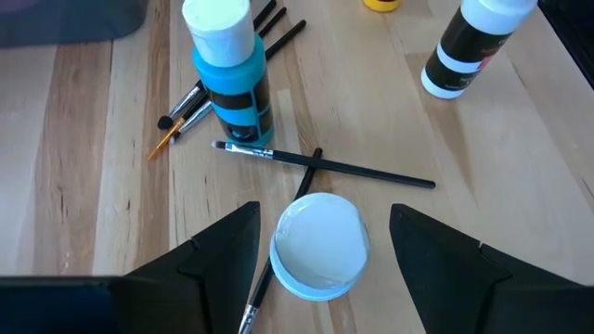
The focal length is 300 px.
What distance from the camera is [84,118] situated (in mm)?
208

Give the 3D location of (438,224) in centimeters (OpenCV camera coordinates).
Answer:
(4.0, 1.6, 8.5)

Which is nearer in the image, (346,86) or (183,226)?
(183,226)

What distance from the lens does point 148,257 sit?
17.2 cm

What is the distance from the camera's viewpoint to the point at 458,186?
0.627ft

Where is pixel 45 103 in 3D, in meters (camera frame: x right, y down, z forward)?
(-0.181, -0.047, 0.212)

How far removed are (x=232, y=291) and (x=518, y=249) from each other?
0.585ft

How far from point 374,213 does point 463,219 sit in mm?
55

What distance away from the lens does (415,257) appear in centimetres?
8.6

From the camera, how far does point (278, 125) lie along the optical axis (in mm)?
207

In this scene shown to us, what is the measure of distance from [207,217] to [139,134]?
78 millimetres

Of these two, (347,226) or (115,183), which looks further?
(115,183)

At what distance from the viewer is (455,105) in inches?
8.46

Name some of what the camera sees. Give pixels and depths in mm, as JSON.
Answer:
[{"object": "black brush", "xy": [324, 166], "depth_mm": 189}, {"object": "teal bottle", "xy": [232, 79], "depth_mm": 135}, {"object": "small pale-capped bottle", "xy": [319, 246], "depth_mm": 77}]

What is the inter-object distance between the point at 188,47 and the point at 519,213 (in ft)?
0.849

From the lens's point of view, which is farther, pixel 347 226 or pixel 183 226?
pixel 183 226

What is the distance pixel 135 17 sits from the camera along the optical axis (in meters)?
0.232

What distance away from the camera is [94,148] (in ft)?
0.653
